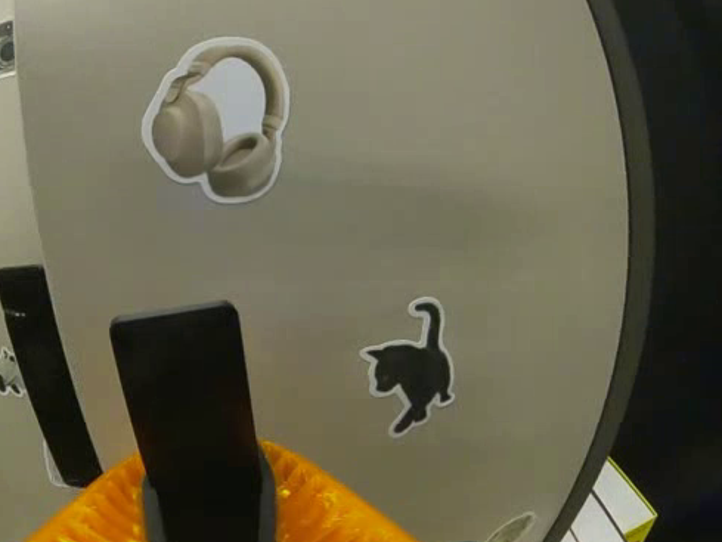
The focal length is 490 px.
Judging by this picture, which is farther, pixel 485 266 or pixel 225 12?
pixel 485 266

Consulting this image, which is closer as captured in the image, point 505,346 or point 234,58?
point 234,58

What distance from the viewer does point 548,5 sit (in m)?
0.147

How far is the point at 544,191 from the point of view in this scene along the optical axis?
16.0cm

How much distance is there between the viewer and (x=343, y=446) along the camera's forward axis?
0.163 meters

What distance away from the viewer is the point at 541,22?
14.7 centimetres

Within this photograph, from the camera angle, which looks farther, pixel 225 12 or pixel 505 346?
pixel 505 346

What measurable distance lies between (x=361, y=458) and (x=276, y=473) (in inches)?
1.97

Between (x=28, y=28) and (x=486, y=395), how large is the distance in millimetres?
216

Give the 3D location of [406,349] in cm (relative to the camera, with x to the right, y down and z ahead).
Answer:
(1.7, 3.0, 15.9)

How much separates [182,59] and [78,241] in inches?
2.77

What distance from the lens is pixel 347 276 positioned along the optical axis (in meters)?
0.147

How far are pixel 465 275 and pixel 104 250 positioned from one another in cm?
11.7

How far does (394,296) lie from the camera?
6.02 inches

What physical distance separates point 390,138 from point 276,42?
48 mm

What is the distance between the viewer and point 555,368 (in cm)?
18.2

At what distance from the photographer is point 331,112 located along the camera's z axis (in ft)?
0.441

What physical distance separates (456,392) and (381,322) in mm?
47

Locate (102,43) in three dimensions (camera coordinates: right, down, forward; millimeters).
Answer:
(-72, -78, 110)

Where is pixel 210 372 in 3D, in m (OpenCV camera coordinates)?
(-0.036, 0.030, 0.112)

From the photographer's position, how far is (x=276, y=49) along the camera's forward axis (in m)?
0.126
